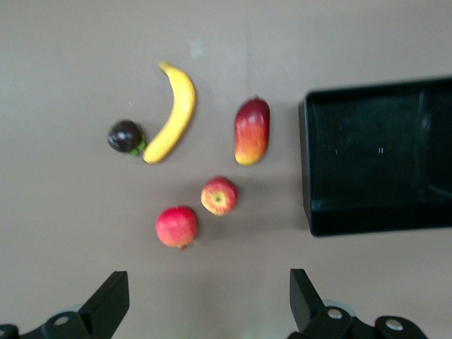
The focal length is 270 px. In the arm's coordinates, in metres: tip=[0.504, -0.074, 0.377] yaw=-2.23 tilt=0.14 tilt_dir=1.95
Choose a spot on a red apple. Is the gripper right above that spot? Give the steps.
Red apple: at (220, 193)
Going straight down, the gripper lands at: (237, 162)
Gap right in the image ≈ -0.028 m
Gap up in the image ≈ -0.047 m
Image right, in the arm's axes = (cos(yaw), sin(yaw)) = (cos(-2.23), sin(-2.23)) = (-0.612, -0.790)
Image up, in the arm's axes = (-sin(yaw), cos(yaw)) = (0.790, -0.612)
Move = gap right * image right + gap up * image up = -0.028 * (-0.612, -0.790) + (-0.047) * (0.790, -0.612) = (-0.020, 0.051) m
Goal = tip + move = (0.504, -0.074) + (-0.020, 0.051) = (0.484, -0.023) m
Length of the move = sqrt((-0.020)^2 + 0.051^2) = 0.055 m
Lined up (within 0.02 m)? 0.055 >= 0.02, so no
